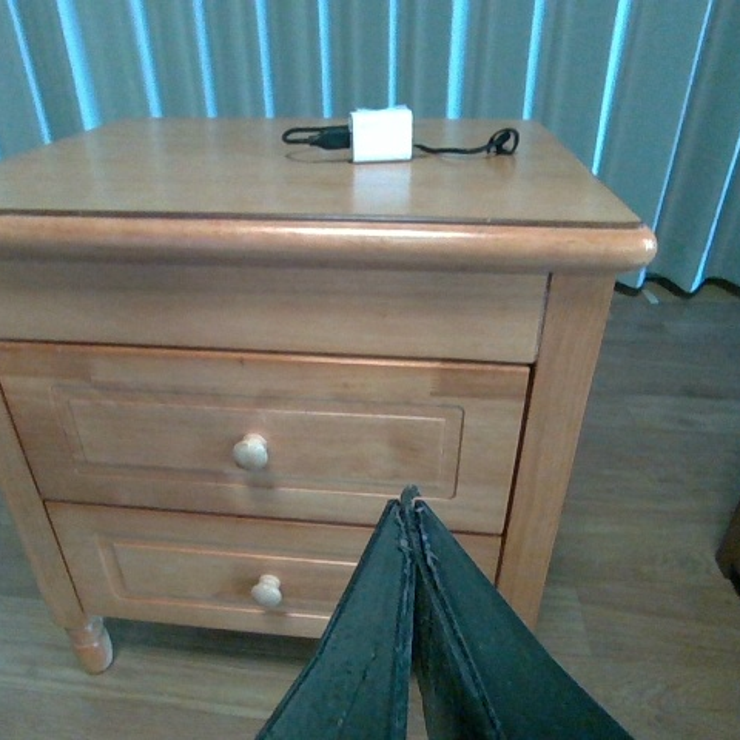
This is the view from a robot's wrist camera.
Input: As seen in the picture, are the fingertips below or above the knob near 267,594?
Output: Above
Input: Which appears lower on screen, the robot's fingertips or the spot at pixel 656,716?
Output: The spot at pixel 656,716
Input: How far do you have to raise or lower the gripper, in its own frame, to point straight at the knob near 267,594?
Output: 34.2 centimetres down
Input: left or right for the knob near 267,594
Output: Left
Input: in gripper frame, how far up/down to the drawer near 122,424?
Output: 18.6 centimetres down
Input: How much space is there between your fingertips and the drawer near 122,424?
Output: 38.9 centimetres
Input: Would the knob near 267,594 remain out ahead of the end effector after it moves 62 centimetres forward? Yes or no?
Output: No
